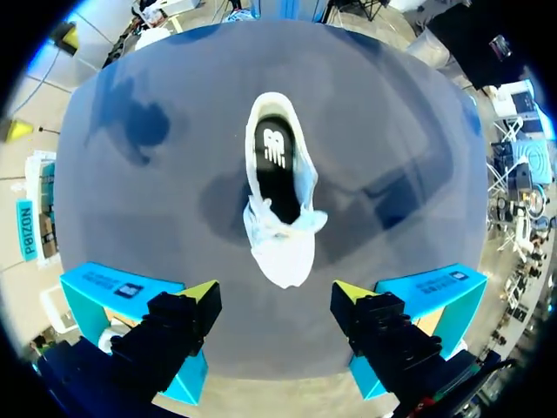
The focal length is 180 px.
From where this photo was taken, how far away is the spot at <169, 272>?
32.1 centimeters.
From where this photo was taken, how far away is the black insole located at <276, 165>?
27.1 centimeters.
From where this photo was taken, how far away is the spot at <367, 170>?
31.4 centimeters.
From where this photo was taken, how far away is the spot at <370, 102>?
29.9 centimeters.
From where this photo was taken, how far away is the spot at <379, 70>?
28.9 centimeters.
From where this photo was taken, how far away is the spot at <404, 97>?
29.8 centimeters.
